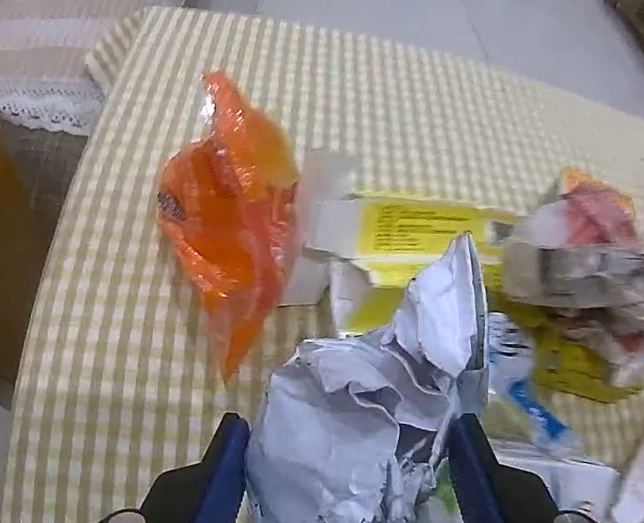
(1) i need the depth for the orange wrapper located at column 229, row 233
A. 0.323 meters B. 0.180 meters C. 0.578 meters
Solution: B.
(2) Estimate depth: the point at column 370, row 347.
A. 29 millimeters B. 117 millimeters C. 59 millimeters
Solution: B.
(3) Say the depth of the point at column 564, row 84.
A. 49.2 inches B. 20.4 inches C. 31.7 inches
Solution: A.
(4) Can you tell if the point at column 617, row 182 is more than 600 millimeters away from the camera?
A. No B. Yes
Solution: A.
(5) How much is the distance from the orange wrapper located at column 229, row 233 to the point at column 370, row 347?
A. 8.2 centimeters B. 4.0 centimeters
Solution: A.
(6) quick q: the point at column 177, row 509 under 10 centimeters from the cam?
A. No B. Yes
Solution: B.
